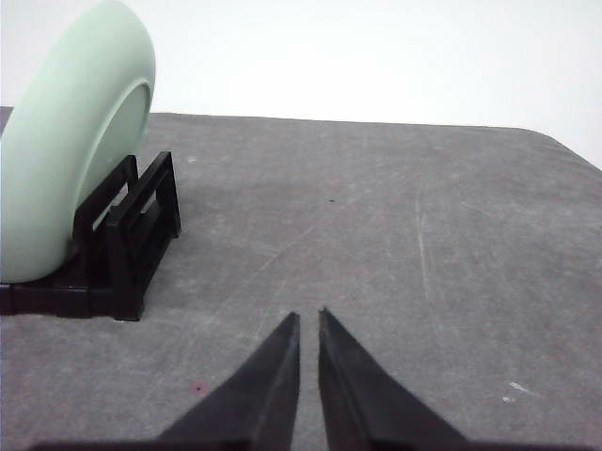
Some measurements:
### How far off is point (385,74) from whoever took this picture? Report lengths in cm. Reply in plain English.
Point (385,74) lies at roughly 68.0cm from the camera.

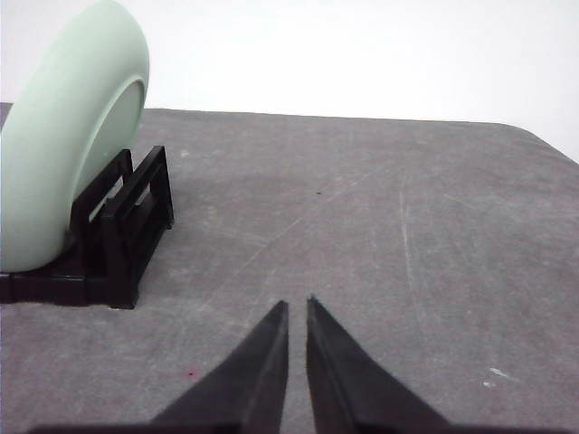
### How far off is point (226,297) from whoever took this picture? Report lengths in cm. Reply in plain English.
Point (226,297) lies at roughly 30.9cm from the camera.

